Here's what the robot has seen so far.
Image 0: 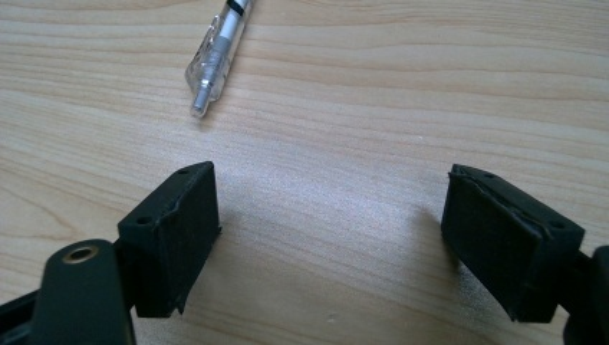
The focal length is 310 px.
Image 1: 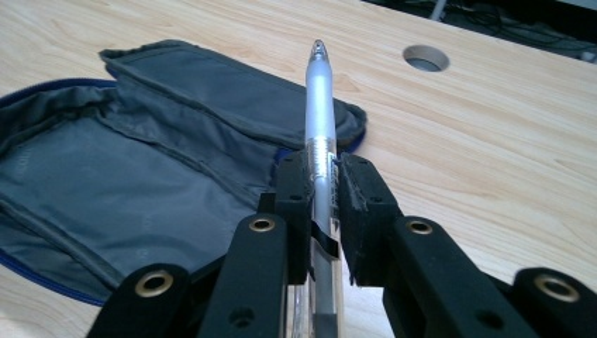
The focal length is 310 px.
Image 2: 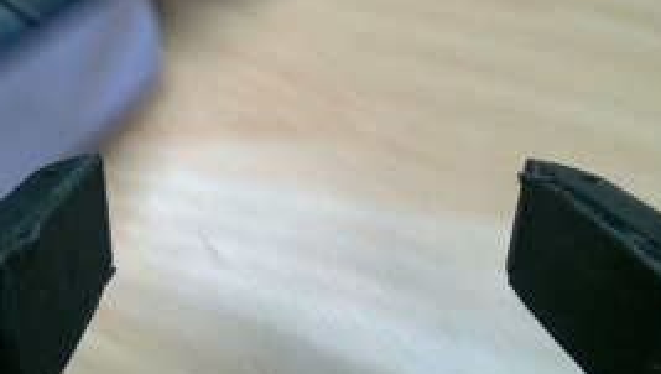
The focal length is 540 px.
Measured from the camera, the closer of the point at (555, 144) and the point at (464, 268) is the point at (464, 268).
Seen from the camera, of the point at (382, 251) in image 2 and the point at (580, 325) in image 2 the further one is the point at (382, 251) in image 2.
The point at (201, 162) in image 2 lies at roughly 0.165 m from the camera.
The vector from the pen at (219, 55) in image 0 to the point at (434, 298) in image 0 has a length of 0.119 m.
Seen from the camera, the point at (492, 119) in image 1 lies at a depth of 0.274 m.
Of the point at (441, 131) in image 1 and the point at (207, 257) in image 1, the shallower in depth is the point at (207, 257) in image 1.
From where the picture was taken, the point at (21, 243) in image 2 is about 0.064 m away.
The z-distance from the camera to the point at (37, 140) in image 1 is 0.229 m.
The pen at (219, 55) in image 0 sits 0.128 m from the camera.
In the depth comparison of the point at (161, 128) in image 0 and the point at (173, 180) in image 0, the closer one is the point at (173, 180) in image 0.
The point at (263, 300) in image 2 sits 0.142 m from the camera.
